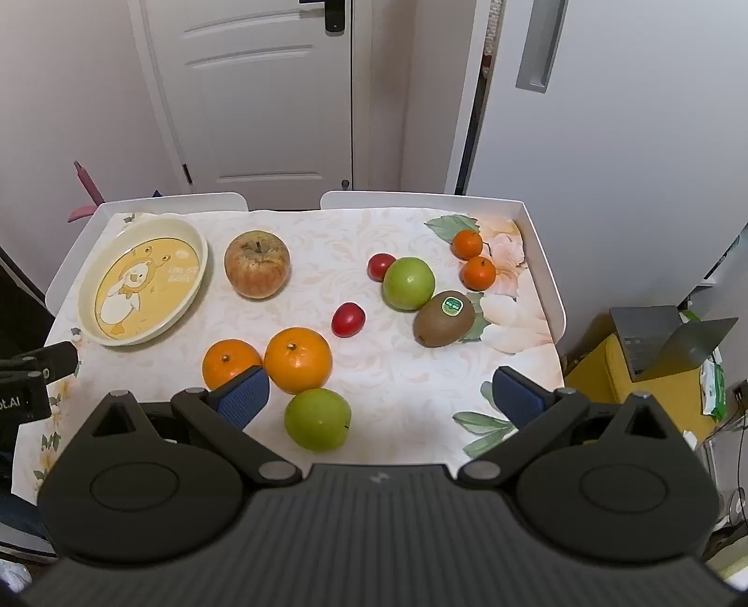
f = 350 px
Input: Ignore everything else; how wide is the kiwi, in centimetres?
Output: approximately 6.6 cm
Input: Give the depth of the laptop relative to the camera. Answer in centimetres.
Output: approximately 52.5 cm
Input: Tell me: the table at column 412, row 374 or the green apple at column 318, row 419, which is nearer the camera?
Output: the green apple
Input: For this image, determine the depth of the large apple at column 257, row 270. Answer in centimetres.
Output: approximately 33.0 cm
